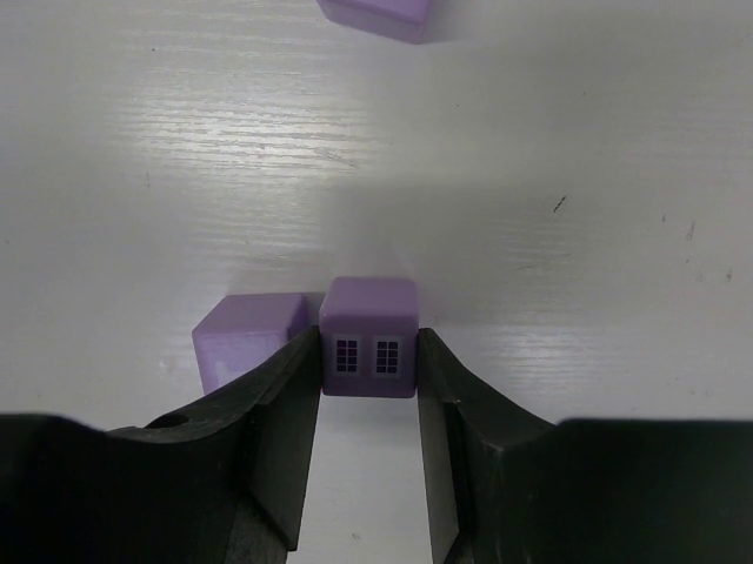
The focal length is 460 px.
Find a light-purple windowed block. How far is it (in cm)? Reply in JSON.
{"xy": [368, 335], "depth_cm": 13.6}
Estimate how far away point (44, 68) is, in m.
0.14
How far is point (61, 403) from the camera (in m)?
0.18
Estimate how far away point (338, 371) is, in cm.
13.9
